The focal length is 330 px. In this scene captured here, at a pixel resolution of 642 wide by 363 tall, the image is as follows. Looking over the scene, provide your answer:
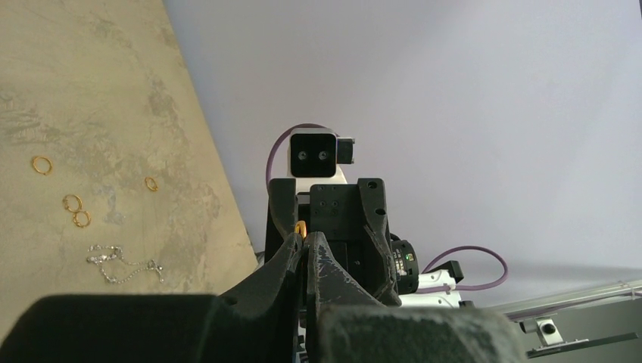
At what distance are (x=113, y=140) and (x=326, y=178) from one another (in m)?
0.355

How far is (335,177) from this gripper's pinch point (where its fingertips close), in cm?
15.7

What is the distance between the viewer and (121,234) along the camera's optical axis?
1.430 ft

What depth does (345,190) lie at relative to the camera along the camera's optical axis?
0.272 meters

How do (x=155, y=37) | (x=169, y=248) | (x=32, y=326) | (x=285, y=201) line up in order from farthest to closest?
(x=155, y=37) → (x=169, y=248) → (x=285, y=201) → (x=32, y=326)

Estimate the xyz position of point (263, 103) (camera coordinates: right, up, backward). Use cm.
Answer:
(-15.0, 19.3, -77.7)

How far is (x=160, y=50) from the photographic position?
0.644 m

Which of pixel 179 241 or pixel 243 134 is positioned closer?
pixel 179 241

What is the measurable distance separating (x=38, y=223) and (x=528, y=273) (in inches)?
36.53

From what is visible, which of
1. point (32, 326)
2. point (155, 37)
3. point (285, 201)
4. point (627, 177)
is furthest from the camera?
point (627, 177)

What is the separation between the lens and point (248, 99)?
779 mm

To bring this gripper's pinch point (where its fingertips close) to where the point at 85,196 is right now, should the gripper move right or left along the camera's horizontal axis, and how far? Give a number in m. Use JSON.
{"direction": "left", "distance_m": 0.290}

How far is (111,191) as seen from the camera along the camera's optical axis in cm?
43.8

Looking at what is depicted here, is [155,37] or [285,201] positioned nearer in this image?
[285,201]

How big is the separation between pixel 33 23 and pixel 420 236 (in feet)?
2.575

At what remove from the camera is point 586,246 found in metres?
0.749

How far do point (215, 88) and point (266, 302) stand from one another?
0.798 m

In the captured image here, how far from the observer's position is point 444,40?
69.2 centimetres

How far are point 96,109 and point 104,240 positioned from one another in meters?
0.186

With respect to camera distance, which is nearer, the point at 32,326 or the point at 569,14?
the point at 32,326

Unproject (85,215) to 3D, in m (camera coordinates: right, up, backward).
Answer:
(-0.292, -0.037, -0.392)

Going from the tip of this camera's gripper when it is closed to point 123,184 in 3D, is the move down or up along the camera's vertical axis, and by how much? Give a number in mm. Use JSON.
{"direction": "up", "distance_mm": 26}

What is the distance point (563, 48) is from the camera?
2.175 ft

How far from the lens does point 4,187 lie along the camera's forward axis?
317mm

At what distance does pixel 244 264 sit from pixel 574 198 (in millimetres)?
764

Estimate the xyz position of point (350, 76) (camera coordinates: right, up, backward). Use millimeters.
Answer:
(55, 244, -735)

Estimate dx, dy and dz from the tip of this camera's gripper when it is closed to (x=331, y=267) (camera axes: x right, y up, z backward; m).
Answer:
(0.009, 0.000, 0.049)
